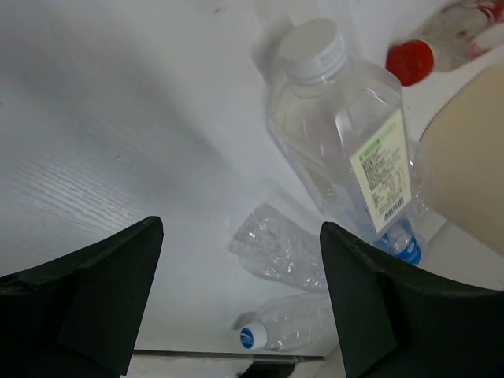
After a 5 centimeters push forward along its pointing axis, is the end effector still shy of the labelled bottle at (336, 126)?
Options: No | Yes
Yes
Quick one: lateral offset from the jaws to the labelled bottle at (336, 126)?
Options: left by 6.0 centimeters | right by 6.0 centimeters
right by 6.0 centimeters
